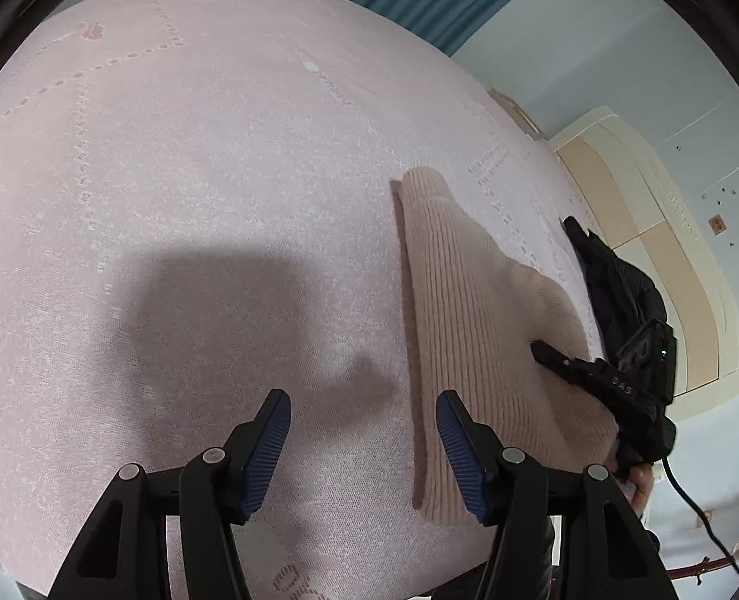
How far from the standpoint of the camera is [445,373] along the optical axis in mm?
189

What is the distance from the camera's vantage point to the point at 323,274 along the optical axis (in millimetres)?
198

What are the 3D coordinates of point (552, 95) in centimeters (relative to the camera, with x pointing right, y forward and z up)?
(138.0, 161.1, 157.0)

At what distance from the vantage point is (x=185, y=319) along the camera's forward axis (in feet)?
0.466

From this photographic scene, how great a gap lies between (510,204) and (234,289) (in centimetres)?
50.4

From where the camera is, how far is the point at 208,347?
0.143m

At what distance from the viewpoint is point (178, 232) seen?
0.158 meters

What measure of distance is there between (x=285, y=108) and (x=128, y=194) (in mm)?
189

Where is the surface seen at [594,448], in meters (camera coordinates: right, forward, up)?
(0.186, 0.177, -0.117)

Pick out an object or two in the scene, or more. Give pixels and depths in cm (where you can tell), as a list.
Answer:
- cream wardrobe [667, 220]
- black jacket [617, 281]: 54.7 cm
- beige ribbed sweater [468, 320]: 19.9 cm
- pink bed sheet [218, 170]: 18.8 cm
- blue curtain [418, 2]

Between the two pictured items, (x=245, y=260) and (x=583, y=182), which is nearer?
(x=245, y=260)

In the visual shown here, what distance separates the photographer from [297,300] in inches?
7.12

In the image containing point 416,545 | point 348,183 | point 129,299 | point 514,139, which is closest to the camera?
point 129,299

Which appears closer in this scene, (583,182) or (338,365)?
(338,365)

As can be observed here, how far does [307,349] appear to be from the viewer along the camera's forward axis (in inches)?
6.78

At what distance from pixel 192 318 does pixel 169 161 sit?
0.126 meters

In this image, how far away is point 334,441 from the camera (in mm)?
158

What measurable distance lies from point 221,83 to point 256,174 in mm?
158
